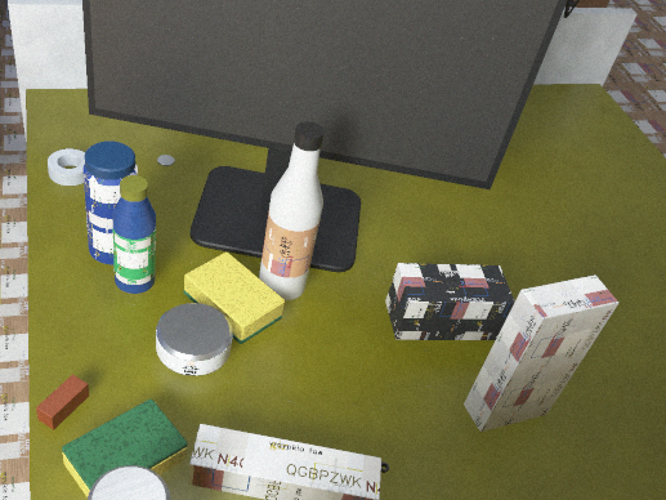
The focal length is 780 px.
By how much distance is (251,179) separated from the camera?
1105mm

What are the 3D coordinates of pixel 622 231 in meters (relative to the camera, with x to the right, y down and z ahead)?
(0.426, -0.026, 1.181)

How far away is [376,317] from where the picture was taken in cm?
96.4

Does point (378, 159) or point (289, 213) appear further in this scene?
point (378, 159)

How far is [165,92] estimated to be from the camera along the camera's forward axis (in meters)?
0.94

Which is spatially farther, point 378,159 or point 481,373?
point 378,159

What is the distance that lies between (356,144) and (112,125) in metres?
0.41

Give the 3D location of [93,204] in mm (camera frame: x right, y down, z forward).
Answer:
(-276, -53, 883)

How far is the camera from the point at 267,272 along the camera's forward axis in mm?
937

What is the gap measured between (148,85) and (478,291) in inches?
18.33

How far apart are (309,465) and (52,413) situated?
0.26 m

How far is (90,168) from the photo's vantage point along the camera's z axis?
2.800 ft

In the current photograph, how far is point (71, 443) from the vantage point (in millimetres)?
726

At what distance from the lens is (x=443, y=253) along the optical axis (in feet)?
3.53

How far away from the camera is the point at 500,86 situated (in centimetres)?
90.6

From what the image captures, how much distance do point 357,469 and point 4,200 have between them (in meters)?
1.48
